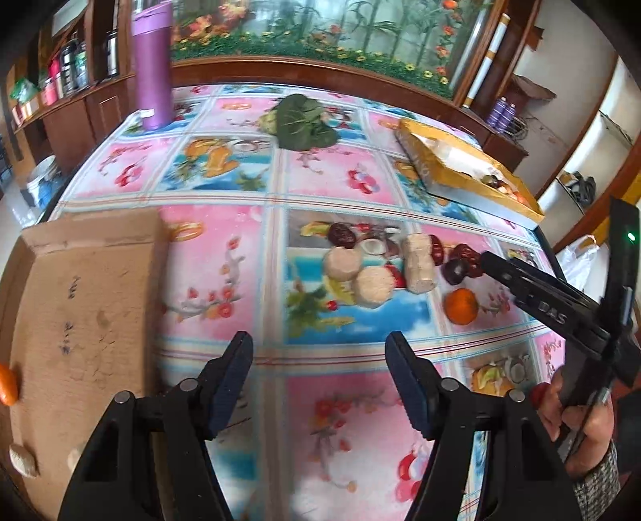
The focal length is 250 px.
Operator: Across, is the beige ridged chunk @ <375, 284> bigger than 2 inches? True or false?
Robot: false
Operator: Who's closer to the camera, the beige ridged chunk @ <375, 284> or the cardboard box @ <444, 180>?
Robot: the beige ridged chunk
Operator: Estimate the camera's range to the purple bottle @ <497, 111>. Give it in inches.
Robot: 36.5 inches
